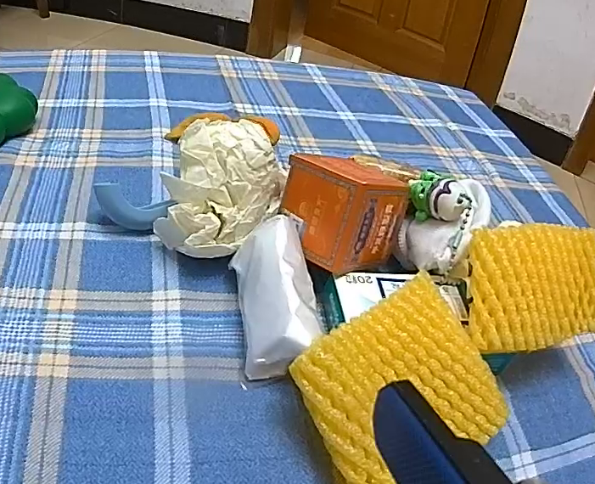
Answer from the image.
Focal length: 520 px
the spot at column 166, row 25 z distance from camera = 2007 mm
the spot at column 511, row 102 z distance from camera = 1798 mm
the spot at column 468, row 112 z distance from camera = 493 mm
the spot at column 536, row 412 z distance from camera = 228 mm
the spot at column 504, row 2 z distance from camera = 1614 mm
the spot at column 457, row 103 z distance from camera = 507 mm
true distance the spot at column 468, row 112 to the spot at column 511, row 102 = 1505 mm
